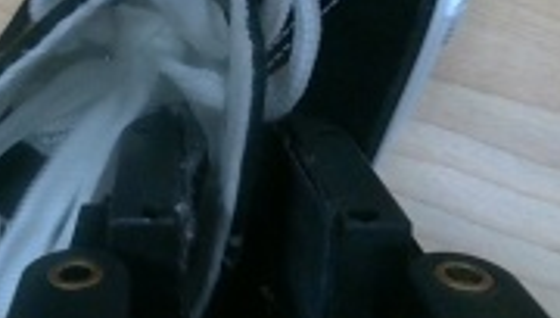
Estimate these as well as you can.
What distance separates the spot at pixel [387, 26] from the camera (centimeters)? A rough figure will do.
15 cm
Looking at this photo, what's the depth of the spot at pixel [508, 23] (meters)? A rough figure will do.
0.18 m
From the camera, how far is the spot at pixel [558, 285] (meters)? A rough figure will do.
0.17 m
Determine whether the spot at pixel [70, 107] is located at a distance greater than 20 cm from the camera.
No
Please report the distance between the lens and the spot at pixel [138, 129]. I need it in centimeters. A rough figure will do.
10 cm
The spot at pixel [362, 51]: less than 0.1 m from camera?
No
